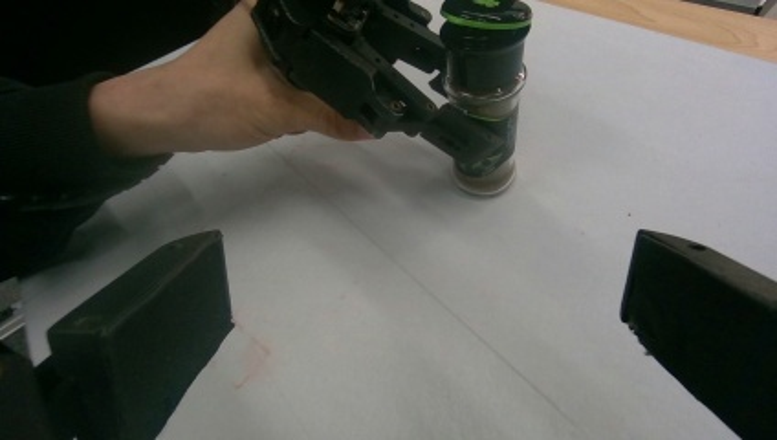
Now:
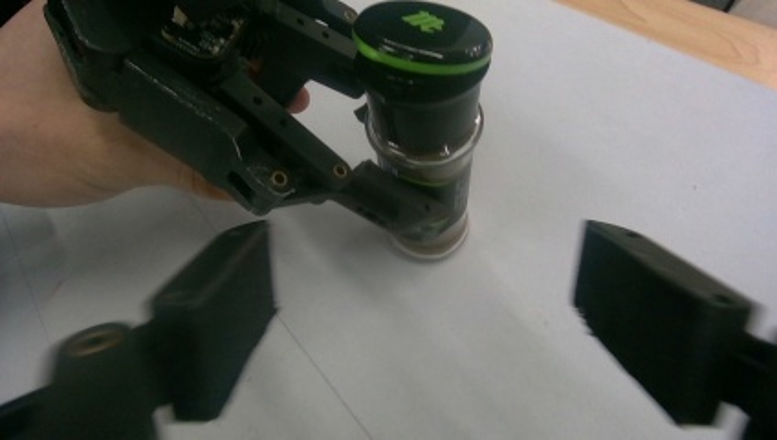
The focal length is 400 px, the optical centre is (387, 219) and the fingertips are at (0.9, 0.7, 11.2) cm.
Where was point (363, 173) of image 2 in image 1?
[445, 109]
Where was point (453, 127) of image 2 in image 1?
[505, 72]
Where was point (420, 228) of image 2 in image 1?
[481, 162]
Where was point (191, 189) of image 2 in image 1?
[325, 130]
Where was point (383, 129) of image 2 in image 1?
[457, 79]
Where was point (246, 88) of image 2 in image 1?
[370, 53]
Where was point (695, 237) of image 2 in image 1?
[701, 169]
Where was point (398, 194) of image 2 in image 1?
[468, 125]
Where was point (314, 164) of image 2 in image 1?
[414, 101]
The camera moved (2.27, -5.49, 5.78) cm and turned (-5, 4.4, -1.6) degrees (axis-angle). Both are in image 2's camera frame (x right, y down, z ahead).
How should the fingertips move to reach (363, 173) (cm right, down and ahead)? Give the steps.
Same point in image 1: (445, 109)
Lens distortion: small
Without the rotation = (445, 109) rotated by (5, -4.4, 1.6) degrees = (419, 73)
Parallax in y = 73 - 173 = -100 px
Pixels from centre = 73 - 219 = -146 px
Depth = (focal length * move down - pixels from centre * move ahead) / parallax = (400 * (-5.49) - (-146) * 5.78) / (-100) = (-2196 - (-843.88)) / (-100) = -1352.12 / (-100) = 13.5 cm
Right of the camera = (x - centre x) * depth / focal length = (363 - 387) * 13.5 / 400 = -0.8 cm
Down from the camera = (y - centre y) * depth / focal length = (173 - 219) * 13.5 / 400 = -1.6 cm
From the fingertips = (right, down, depth) - fingertips = (-0.8, -1.6, 13.5) - (0.9, 0.7, 11.2) = (-1.7, -2.3, 2.3) cm
Between the fingers? no
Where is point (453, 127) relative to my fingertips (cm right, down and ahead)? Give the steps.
Same point in image 1: (505, 72)
Lens distortion: small
Without the rotation = (505, 72) rotated by (5, -4.4, 1.6) degrees = (480, 37)
Parallax in y = 37 - 127 = -90 px
Pixels from centre = 37 - 219 = -182 px
Depth = (focal length * move down - pixels from centre * move ahead) / parallax = (400 * (-5.49) - (-182) * 5.78) / (-90) = (-2196 - (-1051.96)) / (-90) = -1144.04 / (-90) = 12.7 cm
Right of the camera = (x - centre x) * depth / focal length = (453 - 387) * 12.7 / 400 = 2.1 cm
Down from the camera = (y - centre y) * depth / focal length = (127 - 219) * 12.7 / 400 = -2.9 cm
From the fingertips = (right, down, depth) - fingertips = (2.1, -2.9, 12.7) - (0.9, 0.7, 11.2) = (1.2, -3.6, 1.5) cm
Between the fingers? no
